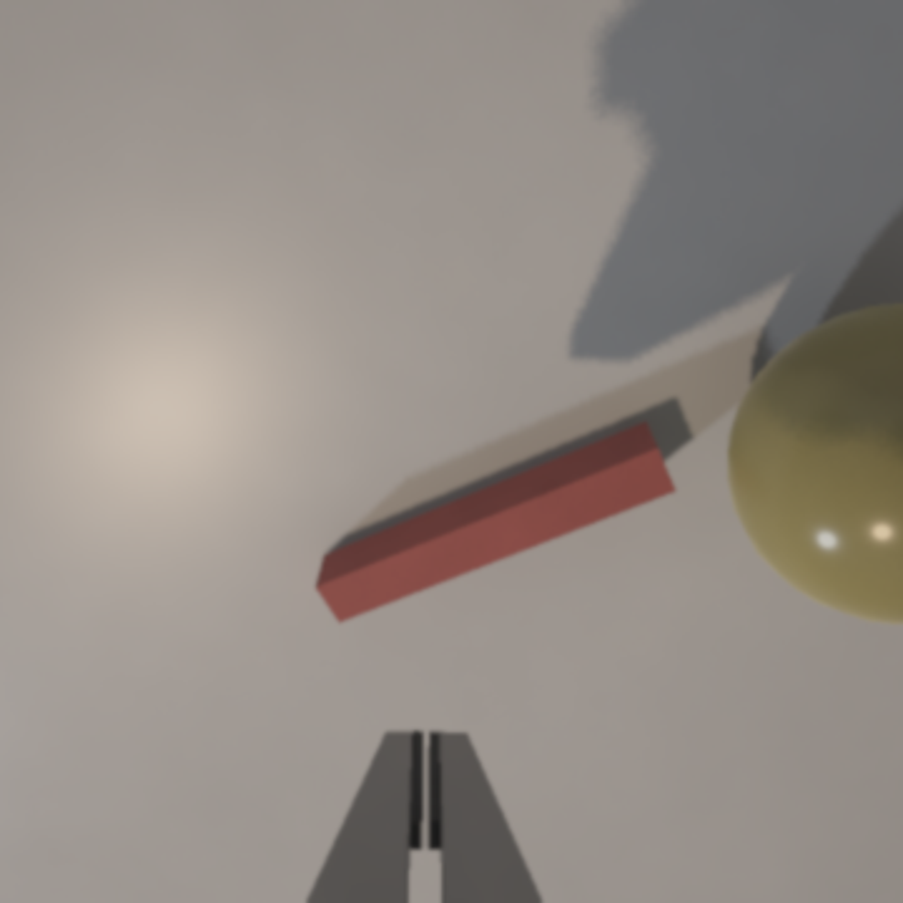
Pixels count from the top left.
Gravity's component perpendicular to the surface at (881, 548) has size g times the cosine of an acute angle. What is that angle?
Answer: 24°
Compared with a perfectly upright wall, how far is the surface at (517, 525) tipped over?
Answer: 90°
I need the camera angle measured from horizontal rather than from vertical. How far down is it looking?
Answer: 63°
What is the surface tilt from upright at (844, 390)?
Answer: 25°
